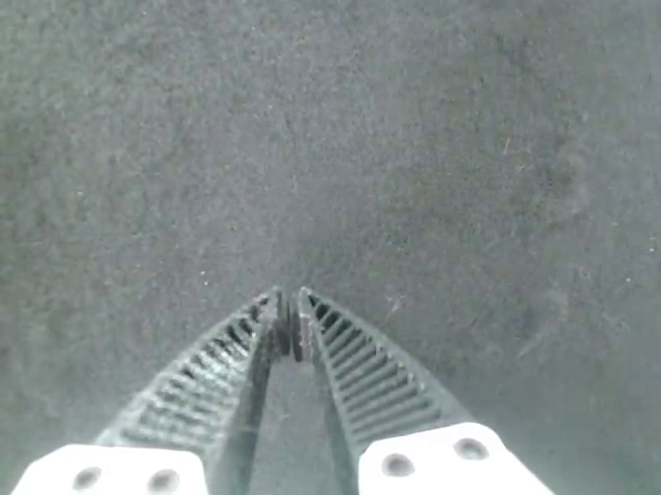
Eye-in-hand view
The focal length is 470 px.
What distance is the surface at (112,343) from the camera at? Answer in m. Format: JSON
Answer:
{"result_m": 0.135}
Compute the depth of the surface at (45,62) in camera coordinates. Answer in m. Format: JSON
Answer:
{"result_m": 0.134}
Distance of the surface at (471,468) from the lens? Answer in m. Format: JSON
Answer:
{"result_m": 0.073}
